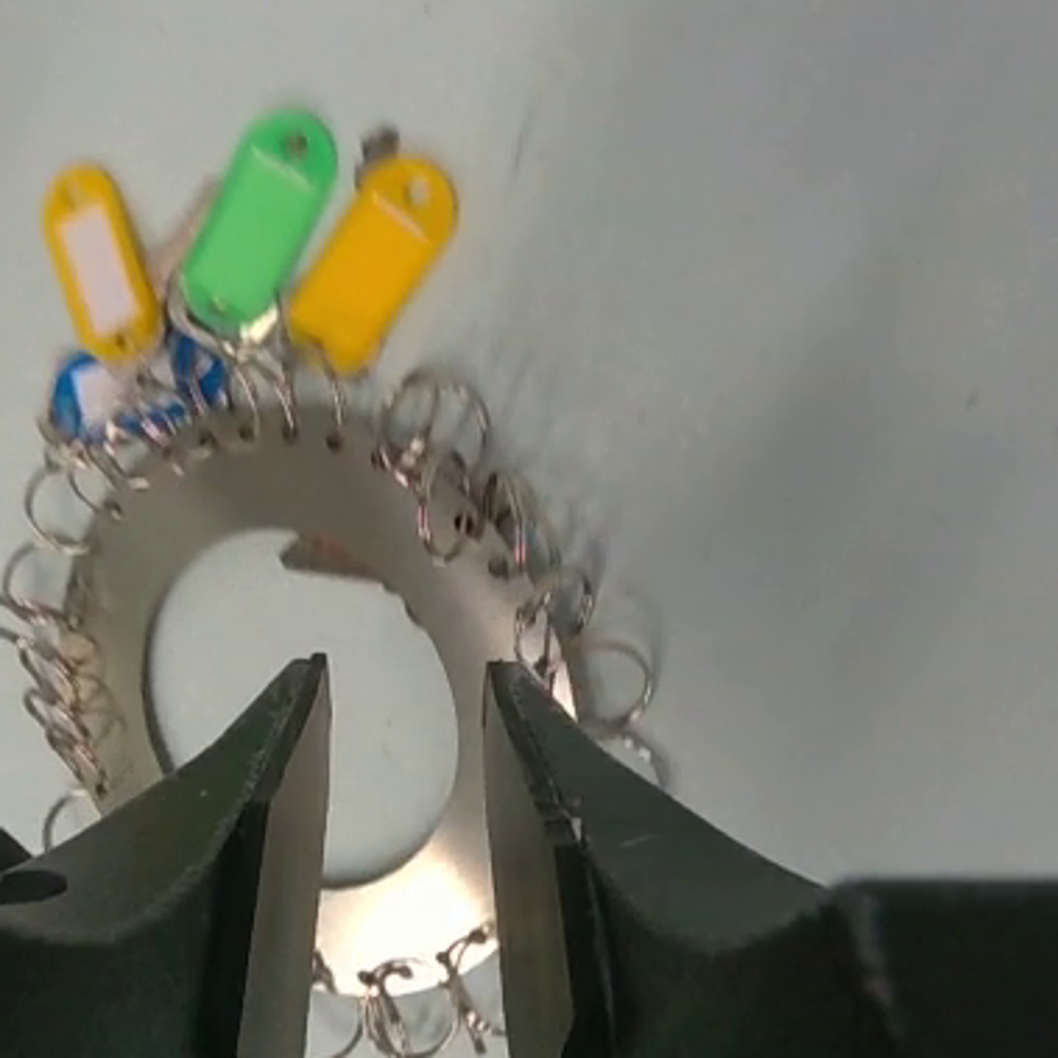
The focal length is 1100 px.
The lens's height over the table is 21 cm.
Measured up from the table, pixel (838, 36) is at 0 cm.
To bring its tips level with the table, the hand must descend 8 cm.
